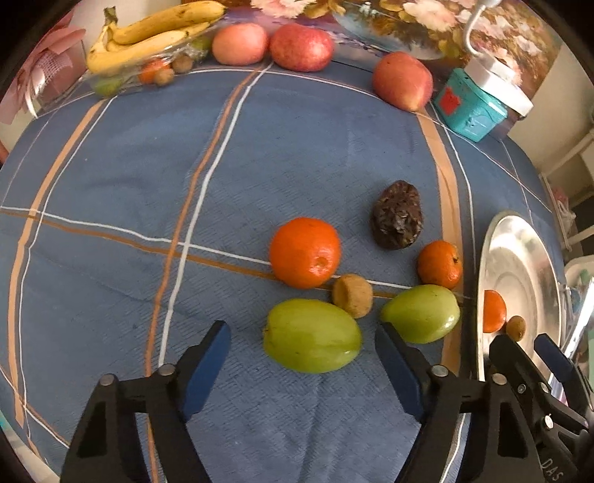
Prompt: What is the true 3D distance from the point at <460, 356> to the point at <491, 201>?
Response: About 18 cm

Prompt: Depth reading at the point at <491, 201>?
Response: About 19 cm

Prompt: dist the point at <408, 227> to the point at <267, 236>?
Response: About 9 cm

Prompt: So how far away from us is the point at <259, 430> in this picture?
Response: About 11 cm

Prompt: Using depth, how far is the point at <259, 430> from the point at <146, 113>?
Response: About 29 cm

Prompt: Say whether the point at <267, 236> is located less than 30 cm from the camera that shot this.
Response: Yes

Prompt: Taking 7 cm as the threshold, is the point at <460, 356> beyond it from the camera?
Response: Yes

